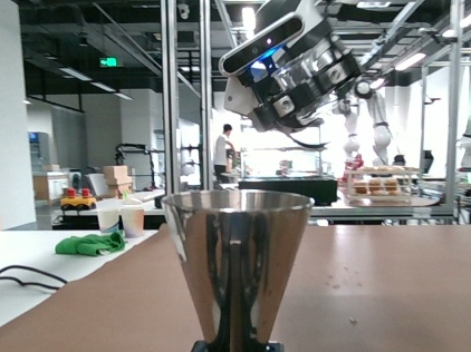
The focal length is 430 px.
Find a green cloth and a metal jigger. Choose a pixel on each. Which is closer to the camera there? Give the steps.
Green cloth: pixel (96, 244), depth ≈ 109.5 cm
Metal jigger: pixel (237, 238), depth ≈ 11.7 cm
Comparison: 11.7 < 109.5
Closer: metal jigger
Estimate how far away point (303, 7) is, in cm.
49.5
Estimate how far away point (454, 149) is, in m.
2.028
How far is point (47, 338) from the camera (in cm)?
54.0
